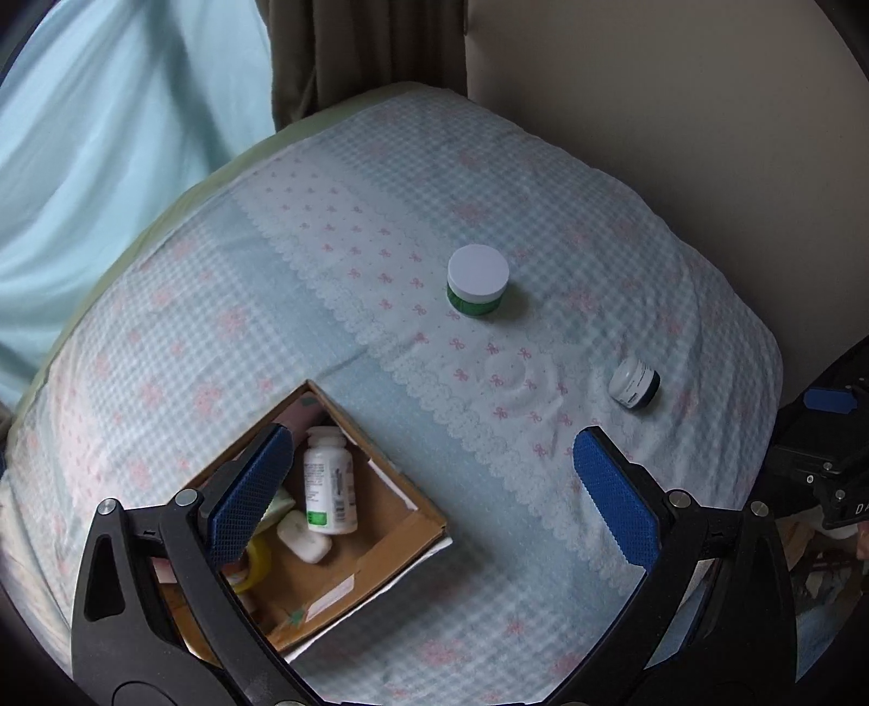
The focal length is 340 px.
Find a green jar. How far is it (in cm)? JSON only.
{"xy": [478, 283], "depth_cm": 35.8}
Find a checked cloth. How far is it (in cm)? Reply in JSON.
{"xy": [381, 207], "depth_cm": 45.8}
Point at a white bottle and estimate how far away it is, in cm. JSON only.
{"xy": [329, 478], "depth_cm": 27.7}
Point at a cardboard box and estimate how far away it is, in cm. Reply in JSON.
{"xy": [381, 522], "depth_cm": 30.2}
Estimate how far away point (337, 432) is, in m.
0.300
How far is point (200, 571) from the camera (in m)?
0.042
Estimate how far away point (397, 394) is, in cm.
36.3
